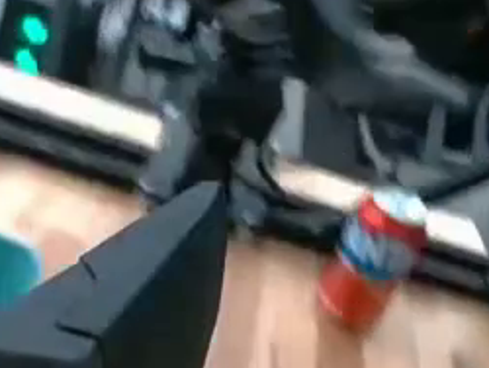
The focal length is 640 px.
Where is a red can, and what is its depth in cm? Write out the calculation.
Position in the image: (386, 228)
Opposite edges: (333, 316), (414, 194)
Span in pixels = sqrt((414 - 333)^2 + (316 - 194)^2) = 146 px
Actual span: about 13.1 cm
Depth = focal length * actual span / span in pixels = 640 * 13.1 / 146 = 57.4 cm
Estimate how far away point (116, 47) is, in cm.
262.7
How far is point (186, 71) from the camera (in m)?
2.674
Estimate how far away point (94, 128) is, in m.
0.709
